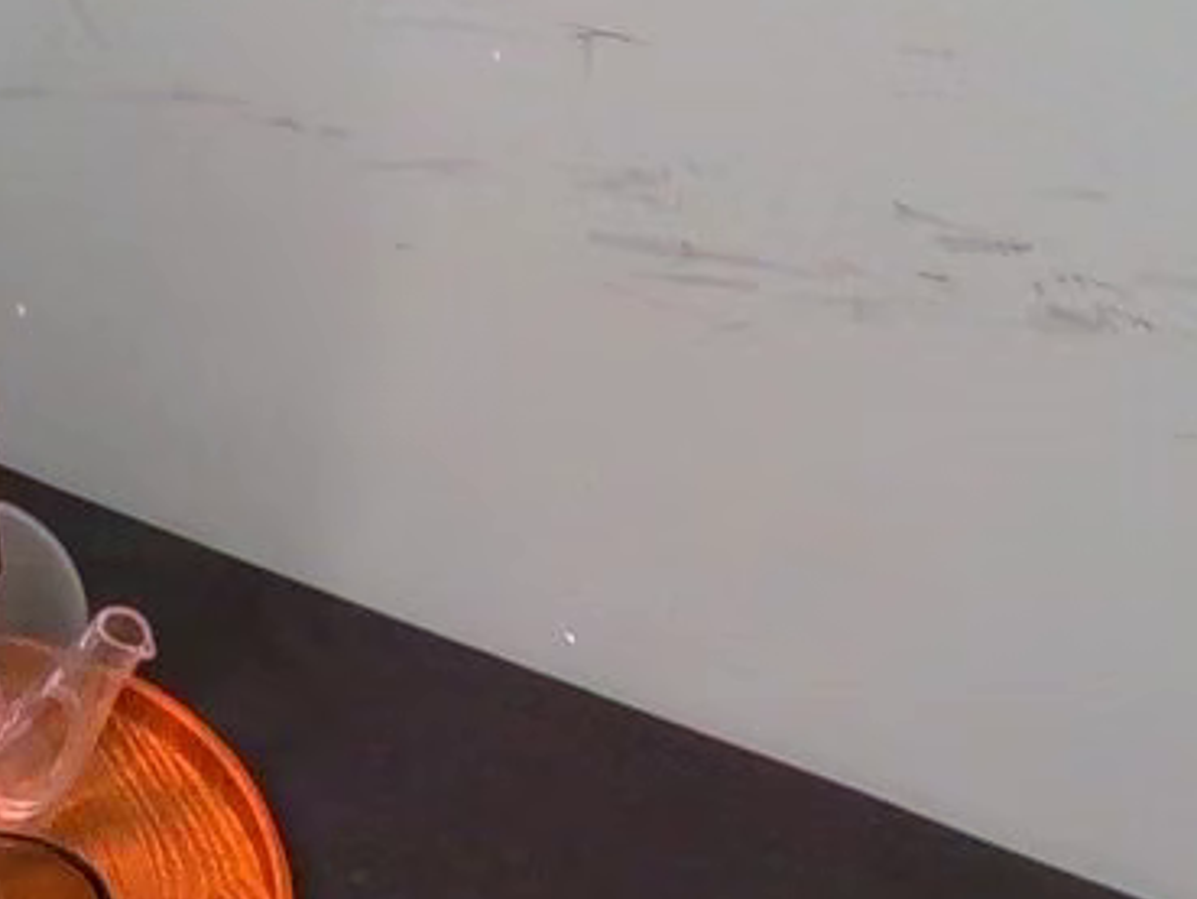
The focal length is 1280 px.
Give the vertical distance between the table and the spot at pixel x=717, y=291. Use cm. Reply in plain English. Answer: Its height is 15.2 cm.
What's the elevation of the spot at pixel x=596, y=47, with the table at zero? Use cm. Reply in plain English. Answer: It's 21.6 cm up.
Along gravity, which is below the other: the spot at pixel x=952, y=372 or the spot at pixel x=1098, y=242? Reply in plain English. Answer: The spot at pixel x=952, y=372 is lower.
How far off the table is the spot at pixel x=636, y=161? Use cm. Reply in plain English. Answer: Its height is 18.6 cm.
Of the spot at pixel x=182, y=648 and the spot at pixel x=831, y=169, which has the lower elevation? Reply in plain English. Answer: It's the spot at pixel x=182, y=648.
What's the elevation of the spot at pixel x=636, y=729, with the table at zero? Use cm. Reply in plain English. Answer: It's 0.0 cm up.
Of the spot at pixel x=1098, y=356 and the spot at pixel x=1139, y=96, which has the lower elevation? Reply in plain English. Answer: The spot at pixel x=1098, y=356 is lower.
